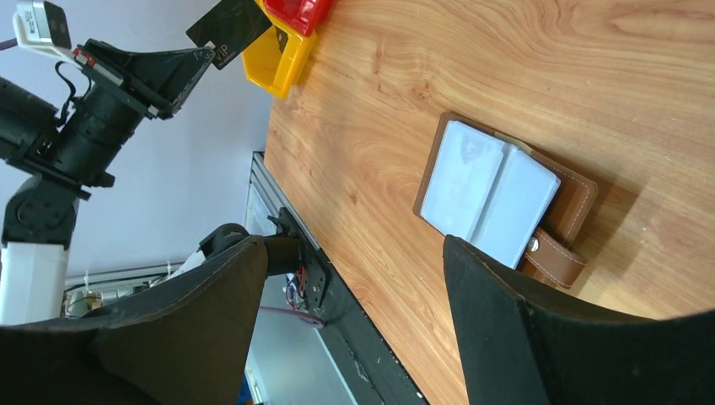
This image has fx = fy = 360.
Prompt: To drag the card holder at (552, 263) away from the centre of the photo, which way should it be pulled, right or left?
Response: right

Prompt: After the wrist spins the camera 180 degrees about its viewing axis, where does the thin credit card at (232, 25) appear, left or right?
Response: right

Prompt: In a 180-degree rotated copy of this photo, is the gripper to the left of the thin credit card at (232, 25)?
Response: yes

